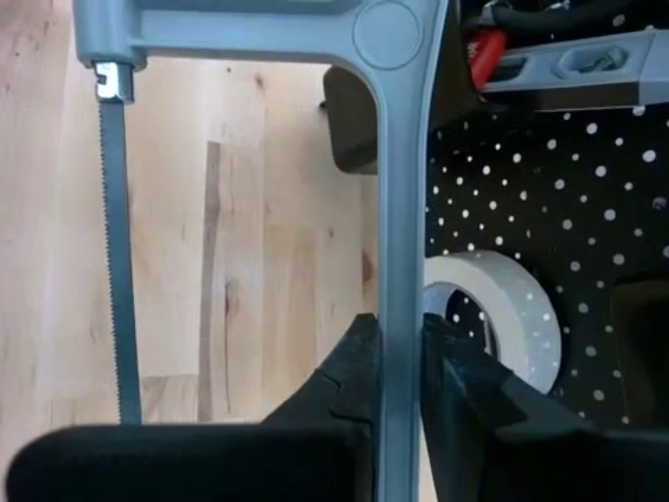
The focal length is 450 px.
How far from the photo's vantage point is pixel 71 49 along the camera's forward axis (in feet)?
0.984

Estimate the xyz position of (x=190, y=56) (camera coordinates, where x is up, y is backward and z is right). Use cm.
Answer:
(4.2, -9.8, -3.1)

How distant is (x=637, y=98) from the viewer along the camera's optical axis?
0.201m

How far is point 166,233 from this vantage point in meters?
0.310

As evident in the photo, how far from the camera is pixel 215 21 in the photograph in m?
0.093

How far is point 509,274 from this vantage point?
0.277 metres

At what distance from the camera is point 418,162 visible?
0.317 feet

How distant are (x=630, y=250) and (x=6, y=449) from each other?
35.5 centimetres

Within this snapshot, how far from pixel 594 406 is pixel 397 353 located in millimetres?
226

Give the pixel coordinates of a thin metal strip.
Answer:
[112,239]

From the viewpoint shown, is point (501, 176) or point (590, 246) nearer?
point (590, 246)

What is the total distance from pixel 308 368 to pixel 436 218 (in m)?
0.153

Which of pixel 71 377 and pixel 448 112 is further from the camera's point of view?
pixel 71 377

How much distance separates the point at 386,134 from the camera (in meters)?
0.096

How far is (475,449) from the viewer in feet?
0.204

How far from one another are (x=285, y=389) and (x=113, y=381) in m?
0.114

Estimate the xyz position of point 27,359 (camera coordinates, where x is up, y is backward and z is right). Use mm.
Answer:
(-61, -261, -173)

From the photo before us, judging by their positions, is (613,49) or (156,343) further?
(156,343)
